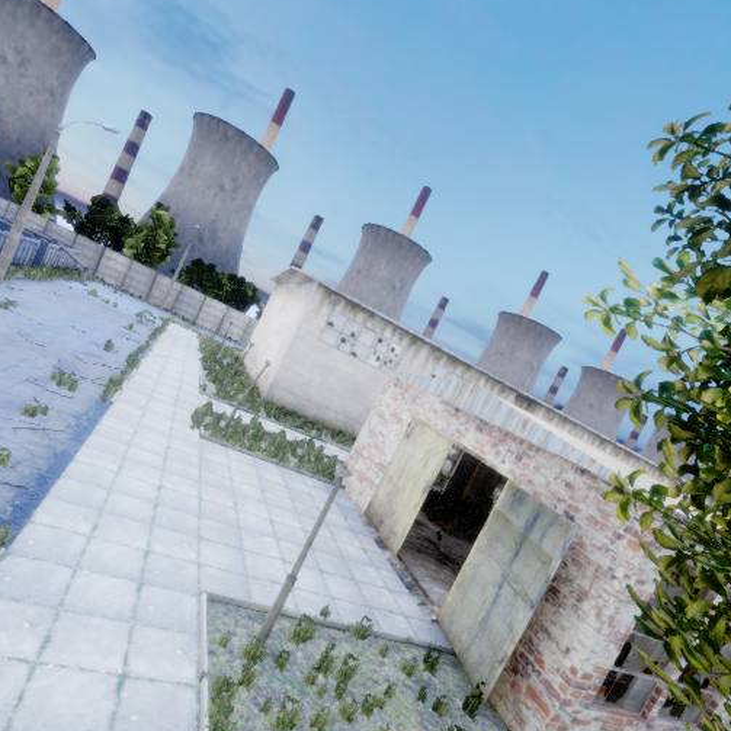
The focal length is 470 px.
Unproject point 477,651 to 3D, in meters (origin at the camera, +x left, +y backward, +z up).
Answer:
(-2.30, -9.21, -5.91)

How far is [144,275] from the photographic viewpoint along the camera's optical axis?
178 feet

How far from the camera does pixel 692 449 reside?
247cm

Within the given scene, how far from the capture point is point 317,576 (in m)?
10.5

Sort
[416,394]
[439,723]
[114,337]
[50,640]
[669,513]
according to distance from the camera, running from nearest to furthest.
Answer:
[669,513] → [50,640] → [439,723] → [416,394] → [114,337]

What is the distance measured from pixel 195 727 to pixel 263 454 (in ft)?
40.2

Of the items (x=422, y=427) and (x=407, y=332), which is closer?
(x=422, y=427)

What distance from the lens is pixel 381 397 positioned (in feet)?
62.7

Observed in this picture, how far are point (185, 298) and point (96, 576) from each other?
5300 cm

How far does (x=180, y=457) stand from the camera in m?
13.7

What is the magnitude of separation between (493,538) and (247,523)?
6010mm

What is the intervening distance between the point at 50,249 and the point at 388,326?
100ft

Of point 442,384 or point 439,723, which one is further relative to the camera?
point 442,384

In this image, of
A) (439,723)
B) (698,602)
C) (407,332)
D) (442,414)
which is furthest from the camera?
(407,332)

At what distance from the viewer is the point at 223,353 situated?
4018 centimetres

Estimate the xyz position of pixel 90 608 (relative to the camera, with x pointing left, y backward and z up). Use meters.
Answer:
(4.00, -6.50, -3.55)

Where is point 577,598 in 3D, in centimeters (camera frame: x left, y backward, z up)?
(-392, -836, -432)

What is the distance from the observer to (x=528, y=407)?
3578cm

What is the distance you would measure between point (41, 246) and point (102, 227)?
1789cm

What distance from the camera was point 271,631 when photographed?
24.0ft

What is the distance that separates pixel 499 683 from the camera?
29.2 feet

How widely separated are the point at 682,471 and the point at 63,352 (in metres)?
20.8
